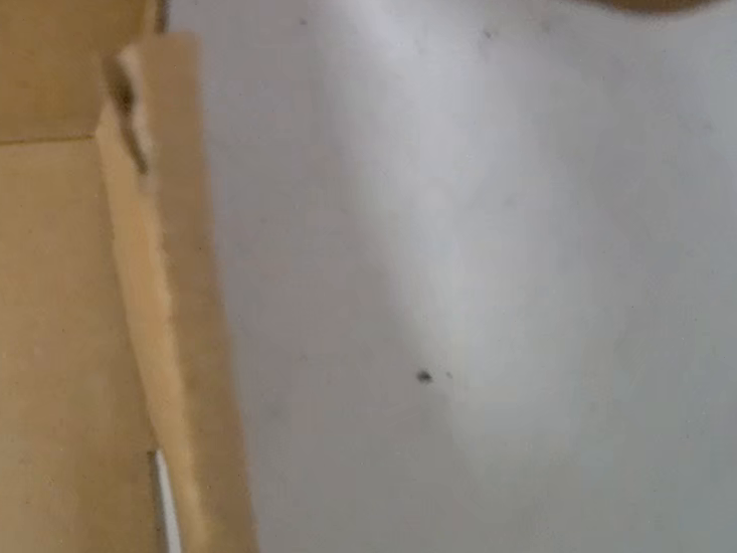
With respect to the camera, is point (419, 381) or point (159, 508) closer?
point (159, 508)

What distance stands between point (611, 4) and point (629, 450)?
0.280 ft

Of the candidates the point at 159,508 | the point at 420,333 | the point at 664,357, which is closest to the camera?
the point at 159,508

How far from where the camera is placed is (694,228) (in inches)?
6.16

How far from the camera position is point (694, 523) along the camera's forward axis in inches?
6.19

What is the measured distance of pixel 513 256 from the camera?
5.44 inches

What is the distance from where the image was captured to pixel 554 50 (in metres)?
0.14

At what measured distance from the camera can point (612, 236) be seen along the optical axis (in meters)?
0.15

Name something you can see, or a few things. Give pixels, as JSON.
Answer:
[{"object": "short side wall", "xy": [181, 322]}]

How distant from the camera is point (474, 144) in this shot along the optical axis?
134 millimetres

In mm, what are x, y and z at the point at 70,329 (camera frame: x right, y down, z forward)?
(-49, 8, 105)

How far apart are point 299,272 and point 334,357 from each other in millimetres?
16

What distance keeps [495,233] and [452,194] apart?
1.1 cm

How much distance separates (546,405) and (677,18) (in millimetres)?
80

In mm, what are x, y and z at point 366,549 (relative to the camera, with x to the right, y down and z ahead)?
(-1, 48, 127)

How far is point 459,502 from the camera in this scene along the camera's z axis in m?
0.13

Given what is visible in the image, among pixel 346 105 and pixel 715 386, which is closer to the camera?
pixel 346 105

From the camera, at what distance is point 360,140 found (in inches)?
4.89
